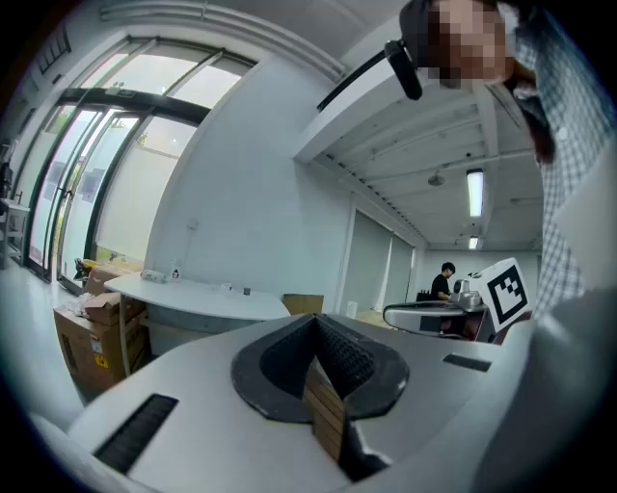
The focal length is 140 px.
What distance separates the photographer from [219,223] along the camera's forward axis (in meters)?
1.256

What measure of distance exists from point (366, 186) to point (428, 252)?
12.971 feet

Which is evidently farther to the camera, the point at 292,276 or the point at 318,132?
the point at 292,276

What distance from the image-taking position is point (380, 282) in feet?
10.373

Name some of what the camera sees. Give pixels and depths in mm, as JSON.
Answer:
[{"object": "white curved table", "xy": [192, 297], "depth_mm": 728}]

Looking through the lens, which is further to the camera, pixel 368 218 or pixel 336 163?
pixel 368 218

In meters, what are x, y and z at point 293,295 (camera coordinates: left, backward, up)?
(0.200, -1.656, -0.597)

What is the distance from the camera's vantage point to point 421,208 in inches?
102.77

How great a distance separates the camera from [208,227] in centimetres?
120.0

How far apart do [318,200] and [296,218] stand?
436 millimetres

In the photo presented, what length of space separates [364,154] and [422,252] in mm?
4504

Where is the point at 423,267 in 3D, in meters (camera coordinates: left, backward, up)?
(-3.981, -4.334, -0.791)

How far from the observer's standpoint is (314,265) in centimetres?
187.7

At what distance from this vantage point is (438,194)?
200.3cm

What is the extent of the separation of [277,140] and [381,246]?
2924mm

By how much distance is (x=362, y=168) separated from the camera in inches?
79.09

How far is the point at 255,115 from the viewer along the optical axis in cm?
139.7

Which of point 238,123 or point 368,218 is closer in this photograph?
point 238,123
